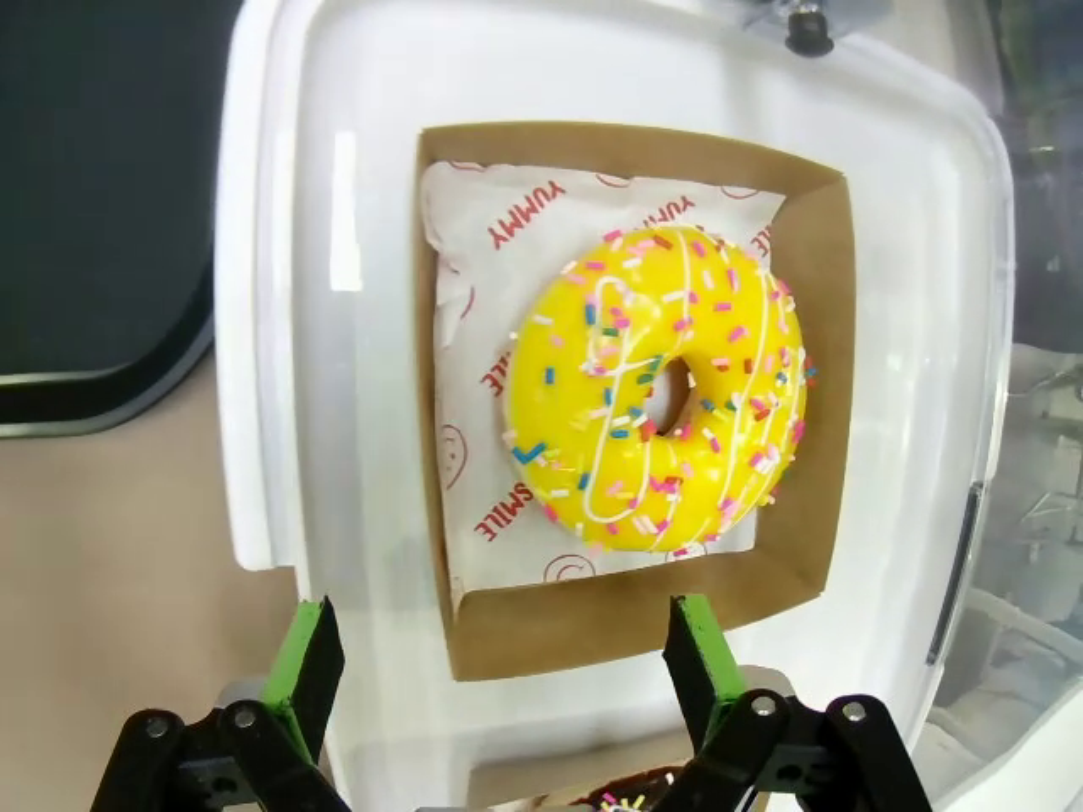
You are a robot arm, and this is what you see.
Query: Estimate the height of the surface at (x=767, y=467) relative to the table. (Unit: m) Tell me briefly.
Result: Its height is 0.042 m.
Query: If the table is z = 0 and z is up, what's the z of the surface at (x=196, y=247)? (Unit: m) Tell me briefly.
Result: It's 0.000 m up.
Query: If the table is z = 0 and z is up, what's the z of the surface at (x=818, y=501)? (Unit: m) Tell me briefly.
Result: It's 0.031 m up.
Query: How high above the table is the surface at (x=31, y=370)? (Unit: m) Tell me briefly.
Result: It's 0.000 m up.
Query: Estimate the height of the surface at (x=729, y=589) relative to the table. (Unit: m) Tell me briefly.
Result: Its height is 0.023 m.
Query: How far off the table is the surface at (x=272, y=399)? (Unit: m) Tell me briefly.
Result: It's 0.023 m up.
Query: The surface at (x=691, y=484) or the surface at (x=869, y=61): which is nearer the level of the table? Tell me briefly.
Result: It's the surface at (x=869, y=61).
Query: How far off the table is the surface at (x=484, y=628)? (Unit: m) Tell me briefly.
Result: Its height is 0.020 m.
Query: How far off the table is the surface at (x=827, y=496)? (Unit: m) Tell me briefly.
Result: Its height is 0.033 m.
